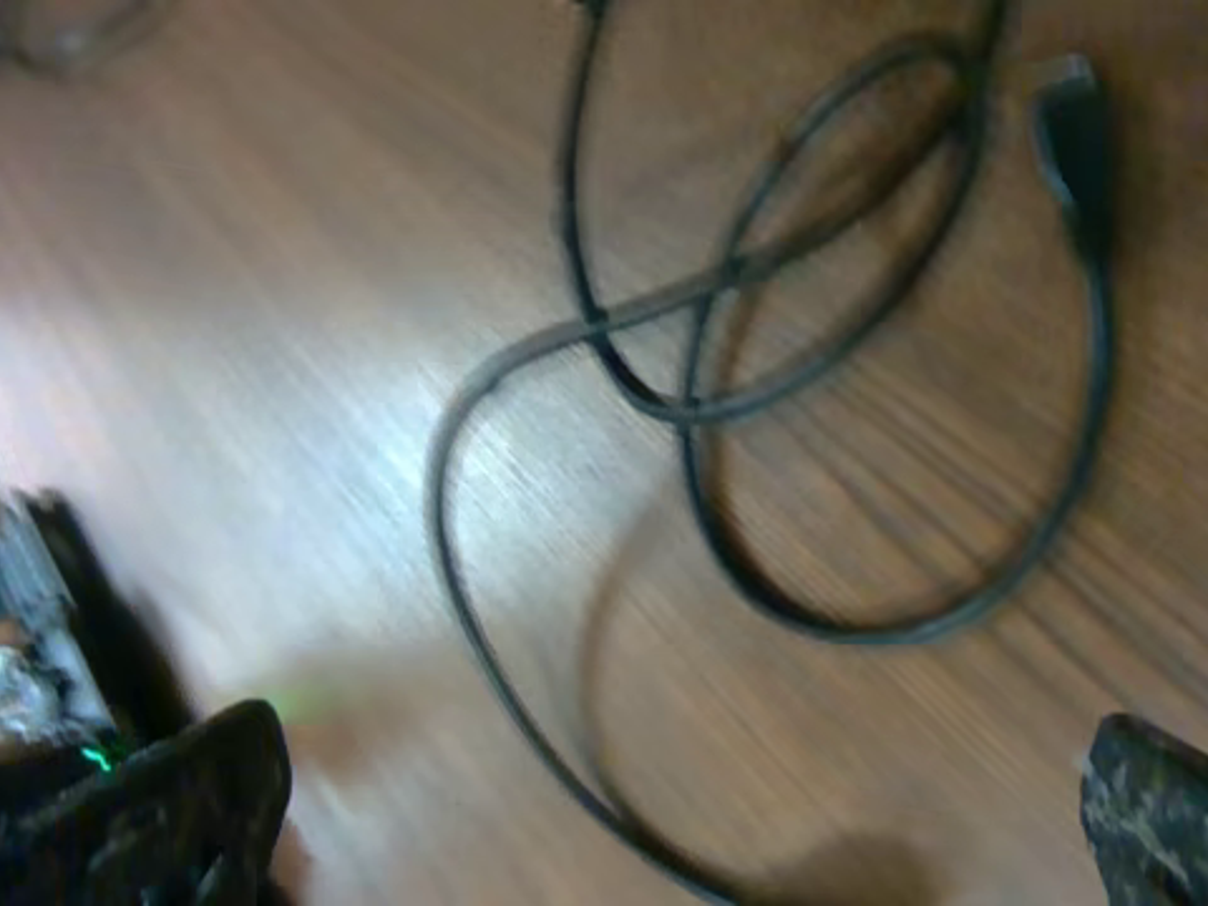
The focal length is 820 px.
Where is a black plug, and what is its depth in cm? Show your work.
Position in the image: (1070, 101)
Edge pixels: (1070, 56), (1078, 250)
Size in the image = √((1078 − 1070)² + (250 − 56)²) = 194 px
True size ≈ 4.5 cm
Depth = focal length × true size / size in the image = 820 × 4.5 / 194 = 19.0 cm
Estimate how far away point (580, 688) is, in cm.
27.1
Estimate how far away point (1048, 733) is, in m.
0.19
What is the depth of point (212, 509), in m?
0.40
